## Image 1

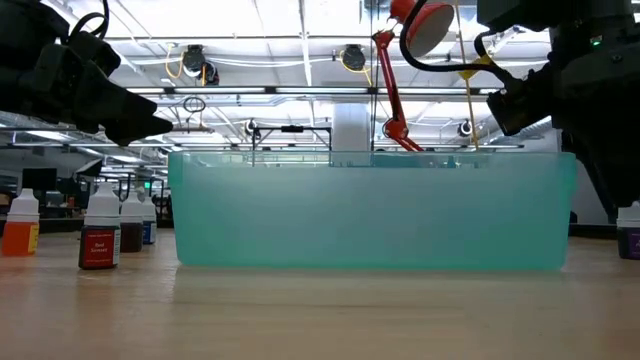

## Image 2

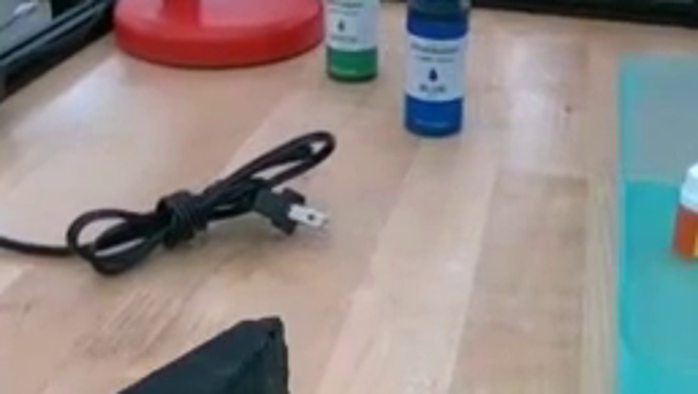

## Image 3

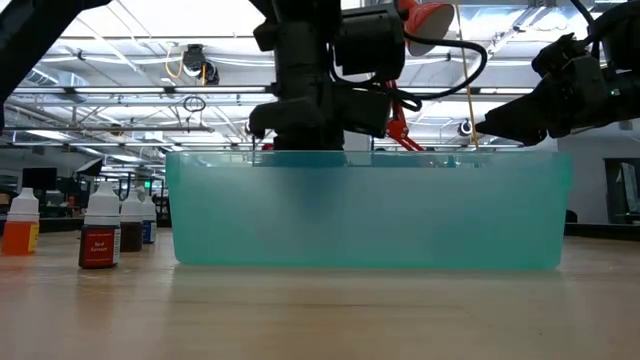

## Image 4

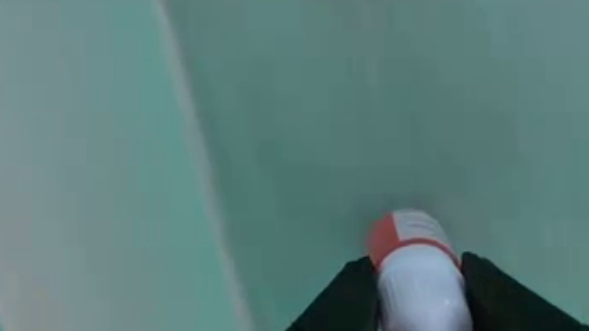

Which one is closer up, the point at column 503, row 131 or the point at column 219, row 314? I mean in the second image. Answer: point at column 219, row 314
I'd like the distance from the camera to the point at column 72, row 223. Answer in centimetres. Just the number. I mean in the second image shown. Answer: 41.7
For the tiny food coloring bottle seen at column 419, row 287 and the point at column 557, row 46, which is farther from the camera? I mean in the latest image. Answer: point at column 557, row 46
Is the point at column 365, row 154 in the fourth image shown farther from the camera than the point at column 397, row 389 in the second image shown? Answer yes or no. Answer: No.
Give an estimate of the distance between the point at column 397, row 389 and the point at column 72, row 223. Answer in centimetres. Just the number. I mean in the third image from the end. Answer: 17.4
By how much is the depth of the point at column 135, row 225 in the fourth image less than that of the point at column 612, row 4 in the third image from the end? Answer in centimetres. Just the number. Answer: 57.0
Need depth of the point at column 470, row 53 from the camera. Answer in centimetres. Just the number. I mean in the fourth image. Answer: 12.5
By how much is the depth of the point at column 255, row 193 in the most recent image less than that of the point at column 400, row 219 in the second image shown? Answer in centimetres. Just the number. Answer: 30.6
